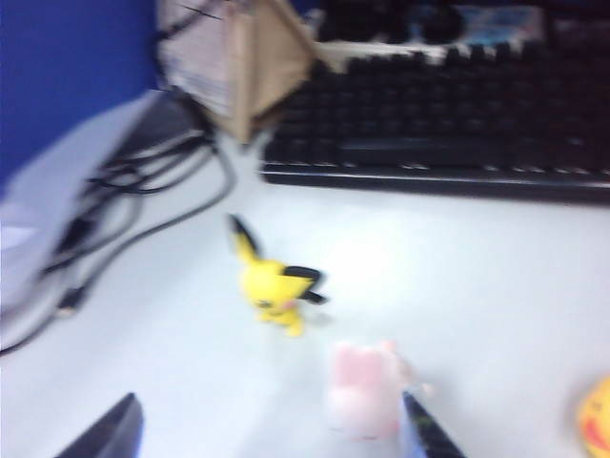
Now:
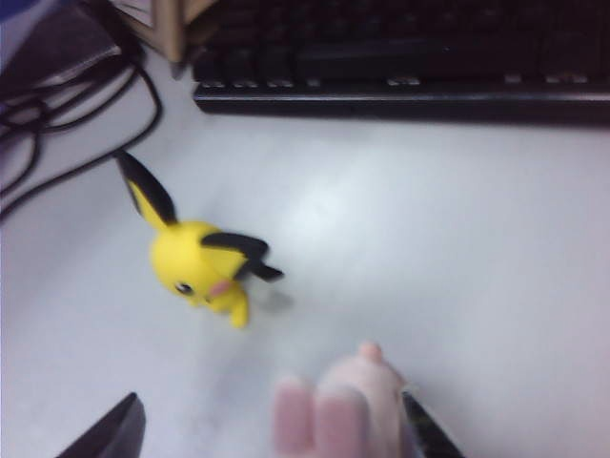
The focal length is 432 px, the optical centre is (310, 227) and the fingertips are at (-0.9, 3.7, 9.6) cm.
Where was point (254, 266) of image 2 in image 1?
[309, 292]
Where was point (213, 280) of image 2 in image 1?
[285, 298]
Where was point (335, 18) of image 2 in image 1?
[366, 120]
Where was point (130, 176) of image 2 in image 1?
[229, 227]
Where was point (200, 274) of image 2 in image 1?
[277, 294]
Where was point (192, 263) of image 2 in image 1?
[271, 287]
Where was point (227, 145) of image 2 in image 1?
[284, 207]
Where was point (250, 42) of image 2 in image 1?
[305, 134]
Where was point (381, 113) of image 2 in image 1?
[399, 187]
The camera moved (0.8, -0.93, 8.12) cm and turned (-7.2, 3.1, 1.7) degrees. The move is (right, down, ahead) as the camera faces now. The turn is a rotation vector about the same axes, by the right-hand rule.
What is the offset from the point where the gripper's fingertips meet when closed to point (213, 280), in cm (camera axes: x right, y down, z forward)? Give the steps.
In image 1: (285, 298)
Lens distortion: small
Corrected for the turn = (285, 298) rotated by (7.2, -3.1, -1.7) degrees = (263, 244)
Disparity in x = 263 - 213 = 50 px
Pixels from centre = 263 - 310 = -47 px
Depth = (focal length × move right - pixels from centre × move ahead) / disparity = (432 × 0.8 - (-47) × 8.12) / 50 = (345.6 - (-381.64)) / 50 = 727.24 / 50 = 14.5 cm
Right of the camera = (x - centre x) × depth / focal length = (213 - 310) × 14.5 / 432 = -3.3 cm
Down from the camera = (y - centre y) × depth / focal length = (280 - 227) × 14.5 / 432 = 1.8 cm
Offset = (right, down, depth) - fingertips = (-3.3, 1.8, 14.5) - (-0.9, 3.7, 9.6) = (-2.4, -1.9, 4.9) cm
Would the fingertips close on that exact spot? no
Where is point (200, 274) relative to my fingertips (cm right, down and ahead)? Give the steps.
In image 1: (277, 294)
Lens distortion: small
Corrected for the turn = (277, 294) rotated by (7.2, -3.1, -1.7) degrees = (255, 241)
Disparity in x = 255 - 200 = 55 px
Pixels from centre = 255 - 310 = -55 px
Depth = (focal length × move right - pixels from centre × move ahead) / disparity = (432 × 0.8 - (-55) × 8.12) / 55 = (345.6 - (-446.6)) / 55 = 792.2 / 55 = 14.4 cm
Right of the camera = (x - centre x) × depth / focal length = (200 - 310) × 14.4 / 432 = -3.7 cm
Down from the camera = (y - centre y) × depth / focal length = (274 - 227) × 14.4 / 432 = 1.6 cm
Offset = (right, down, depth) - fingertips = (-3.7, 1.6, 14.4) - (-0.9, 3.7, 9.6) = (-2.8, -2.1, 4.8) cm
Would the fingertips close on that exact spot? no
